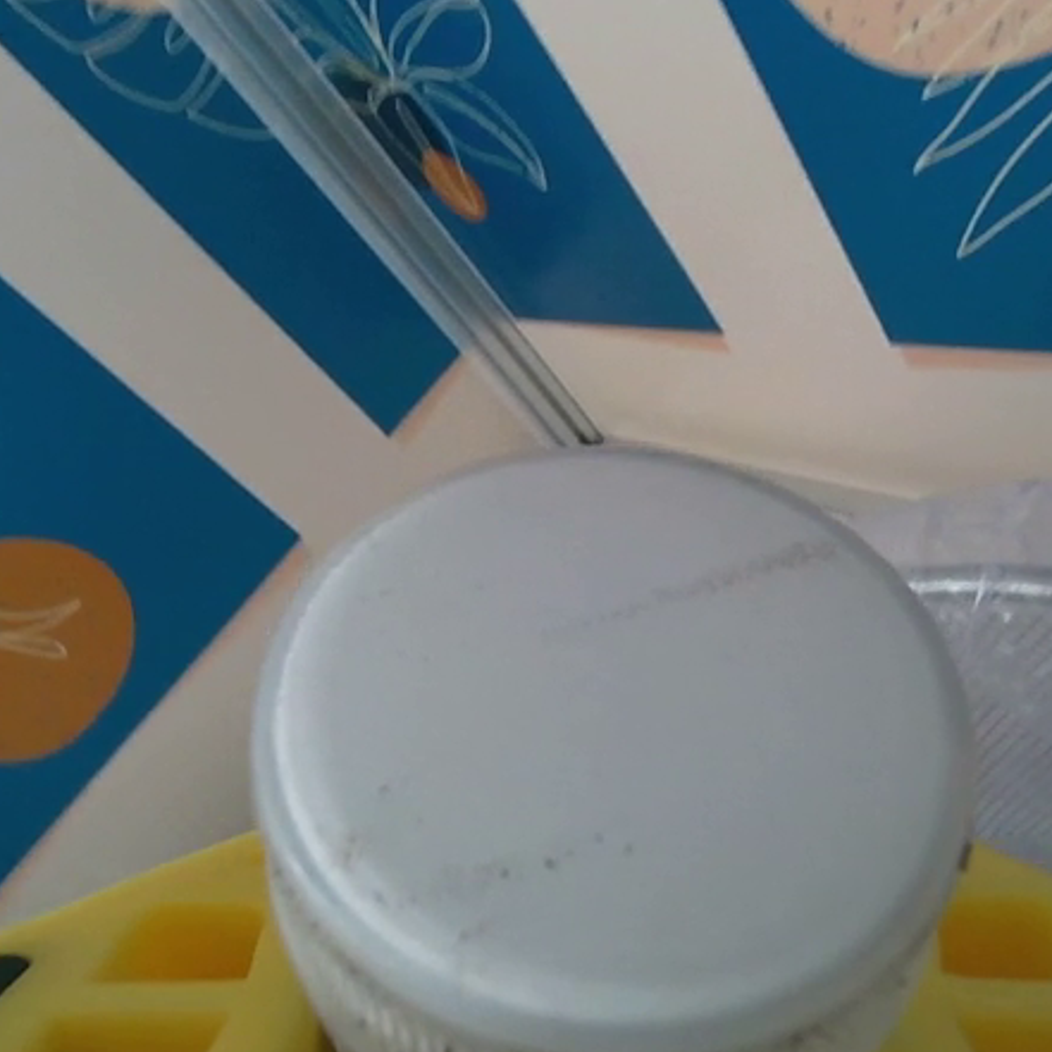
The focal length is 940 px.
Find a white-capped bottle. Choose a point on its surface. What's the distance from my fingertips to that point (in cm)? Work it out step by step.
Where the fingertips would meet: at (583, 855), depth ≈ 9.4 cm
White-capped bottle: at (611, 747), depth ≈ 5.4 cm
Forward = object depth − fingertip depth = 5.4 − 9.4 = -4.0 cm
Right of the fingertips ≈ 0.1 cm
Down from the fingertips ≈ -2.1 cm
Distance = √(forward² + right² + down²) = √((-4.0)² + 0.1² + (-2.1)²) = 4.5 cm
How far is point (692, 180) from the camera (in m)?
0.49
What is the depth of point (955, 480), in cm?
55.7
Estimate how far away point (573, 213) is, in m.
0.60
